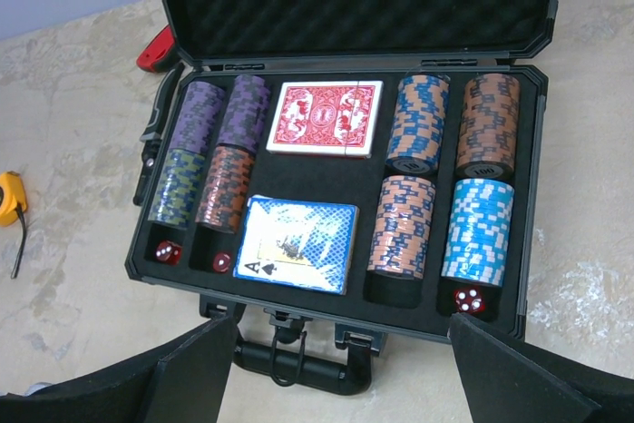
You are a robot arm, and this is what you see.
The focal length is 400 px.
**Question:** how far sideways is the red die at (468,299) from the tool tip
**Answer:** Should be 8.4 centimeters right.

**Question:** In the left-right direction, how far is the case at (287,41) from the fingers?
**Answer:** My estimate is 5.0 centimeters left.

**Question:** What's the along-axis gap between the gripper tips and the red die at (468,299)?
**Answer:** 7.7 centimeters.

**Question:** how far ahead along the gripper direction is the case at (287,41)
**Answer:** Around 29.4 centimeters forward.

